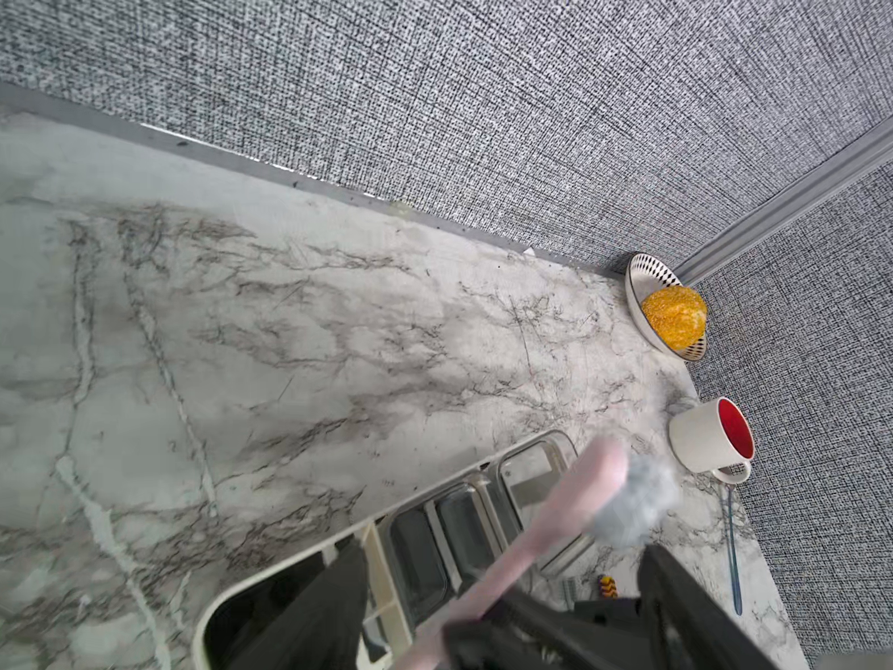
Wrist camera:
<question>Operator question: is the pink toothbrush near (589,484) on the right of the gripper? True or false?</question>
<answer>True.</answer>
